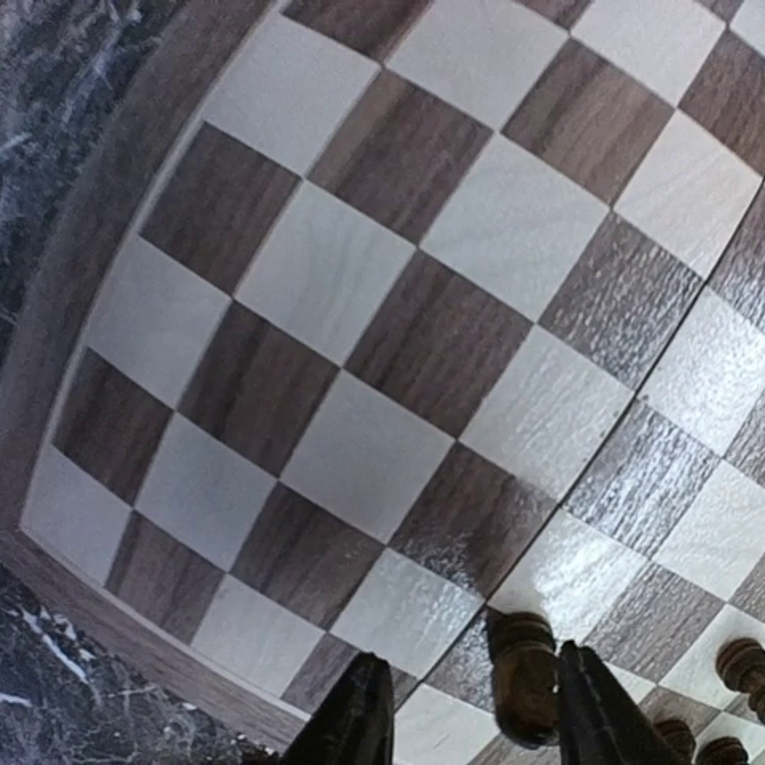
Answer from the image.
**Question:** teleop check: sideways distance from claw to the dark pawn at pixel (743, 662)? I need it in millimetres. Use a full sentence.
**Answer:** For the fingers to line up with the dark pawn at pixel (743, 662), the hand should shift 75 millimetres to the right.

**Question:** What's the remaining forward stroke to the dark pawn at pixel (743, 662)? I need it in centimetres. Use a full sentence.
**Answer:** Counting only the direction the gripper points, the dark pawn at pixel (743, 662) is ahead of the jaw tips by 2.0 centimetres.

